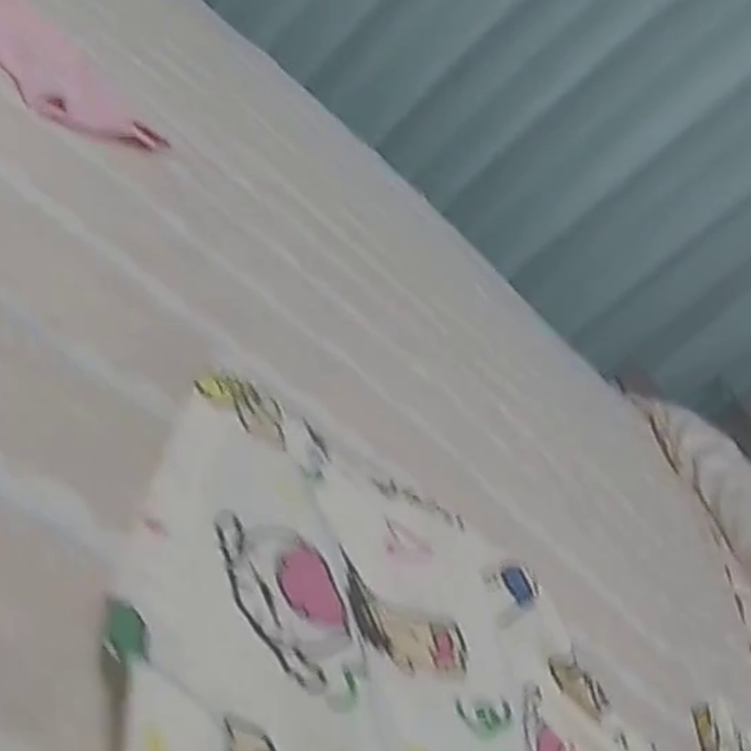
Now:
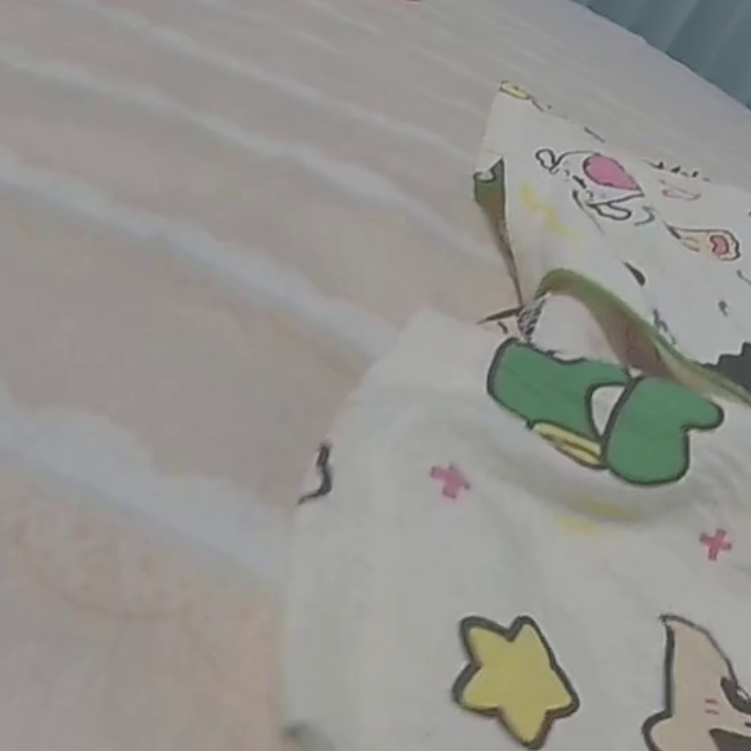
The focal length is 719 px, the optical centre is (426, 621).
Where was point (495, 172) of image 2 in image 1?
[130, 621]
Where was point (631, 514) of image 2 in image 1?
out of view
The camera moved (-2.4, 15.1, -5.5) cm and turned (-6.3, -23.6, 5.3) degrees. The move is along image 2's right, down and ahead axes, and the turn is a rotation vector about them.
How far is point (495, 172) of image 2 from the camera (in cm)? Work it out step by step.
Same point in image 1: (130, 621)
Lens distortion: too large to triangulate
Depth ≈ 24.0 cm
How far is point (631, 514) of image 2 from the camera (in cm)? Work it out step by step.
Same point in image 1: out of view, so can't triangulate
Depth ≈ 14.1 cm
